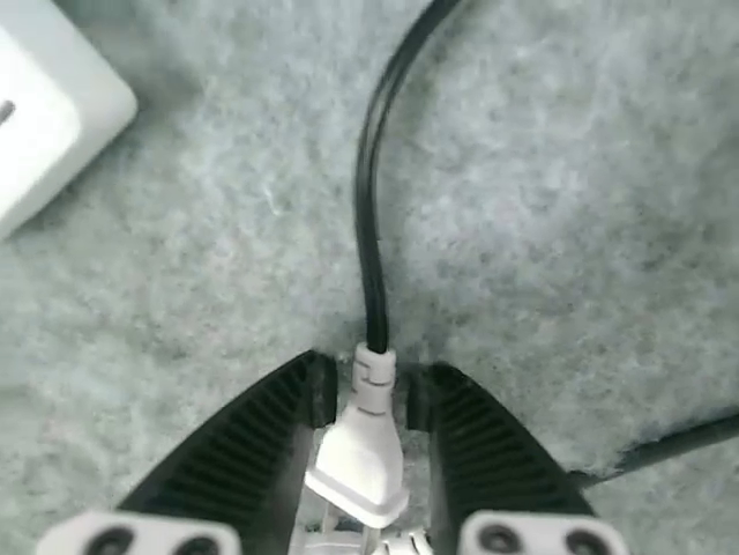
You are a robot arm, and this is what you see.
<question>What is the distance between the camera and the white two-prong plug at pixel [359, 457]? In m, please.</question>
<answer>~0.126 meters</answer>
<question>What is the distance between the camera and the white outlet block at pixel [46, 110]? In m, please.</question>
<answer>~0.101 meters</answer>
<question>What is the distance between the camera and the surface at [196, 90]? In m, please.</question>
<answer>~0.107 meters</answer>
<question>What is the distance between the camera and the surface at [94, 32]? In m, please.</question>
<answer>~0.104 meters</answer>
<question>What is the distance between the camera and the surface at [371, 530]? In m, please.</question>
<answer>~0.148 meters</answer>
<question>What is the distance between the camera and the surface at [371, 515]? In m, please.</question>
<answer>~0.128 meters</answer>
